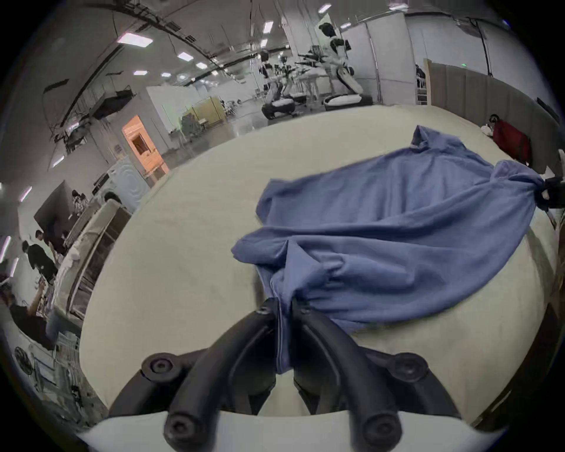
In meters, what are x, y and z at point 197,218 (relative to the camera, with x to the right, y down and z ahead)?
(-0.210, -0.020, 0.377)

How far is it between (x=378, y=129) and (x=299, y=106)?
13.464ft

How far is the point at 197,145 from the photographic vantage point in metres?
4.17

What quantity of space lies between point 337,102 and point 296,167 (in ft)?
7.43

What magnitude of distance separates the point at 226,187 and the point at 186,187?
252 mm

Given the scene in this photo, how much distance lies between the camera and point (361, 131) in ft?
1.58

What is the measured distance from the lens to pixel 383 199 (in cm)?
22.6

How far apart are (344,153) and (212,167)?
50.4cm

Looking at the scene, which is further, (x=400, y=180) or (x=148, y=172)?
(x=148, y=172)

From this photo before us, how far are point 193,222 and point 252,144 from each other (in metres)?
0.47

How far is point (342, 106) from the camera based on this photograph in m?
1.84

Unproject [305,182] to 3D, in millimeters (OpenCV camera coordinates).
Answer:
(43, -86, 312)

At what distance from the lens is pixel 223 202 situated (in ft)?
1.27

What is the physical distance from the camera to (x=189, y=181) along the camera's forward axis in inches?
23.73

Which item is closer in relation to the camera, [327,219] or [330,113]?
[327,219]

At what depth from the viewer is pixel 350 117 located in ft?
2.08

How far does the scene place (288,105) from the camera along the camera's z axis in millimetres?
2880

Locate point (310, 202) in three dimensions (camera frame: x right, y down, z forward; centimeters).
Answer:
(4.6, -3.9, 27.3)

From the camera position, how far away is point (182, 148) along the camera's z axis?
493.5 centimetres

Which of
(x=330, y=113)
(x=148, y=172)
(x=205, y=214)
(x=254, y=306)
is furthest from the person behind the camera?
(x=148, y=172)

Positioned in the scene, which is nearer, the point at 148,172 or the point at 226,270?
the point at 226,270

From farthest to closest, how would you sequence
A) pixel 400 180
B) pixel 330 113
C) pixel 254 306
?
1. pixel 330 113
2. pixel 400 180
3. pixel 254 306

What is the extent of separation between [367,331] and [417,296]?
0.06 metres
